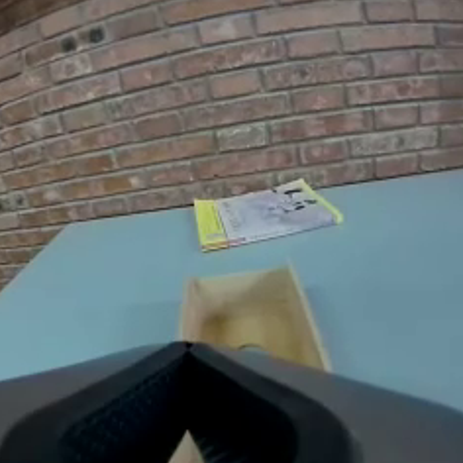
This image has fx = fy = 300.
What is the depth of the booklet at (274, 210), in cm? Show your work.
Physical size ~ 26.7 cm
Endpoints: (196, 227), (327, 200)
Size in pixels = sqrt((327 - 196)**2 + (227 - 200)**2) = 134 px
Depth = focal length * physical size / size in pixels = 300 * 26.7 / 134 = 59.8 cm
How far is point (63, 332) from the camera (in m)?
0.38
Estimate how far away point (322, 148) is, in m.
0.64
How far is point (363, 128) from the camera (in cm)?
61.0
